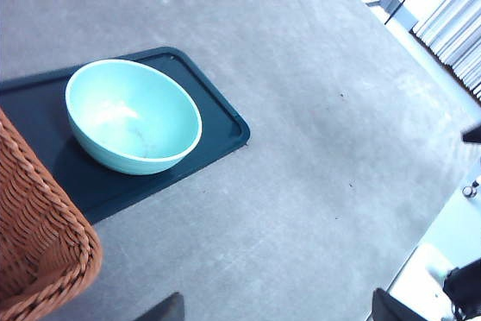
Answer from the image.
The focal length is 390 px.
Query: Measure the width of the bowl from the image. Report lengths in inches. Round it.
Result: Approximately 5 inches
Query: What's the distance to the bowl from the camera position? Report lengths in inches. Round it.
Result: Approximately 17 inches
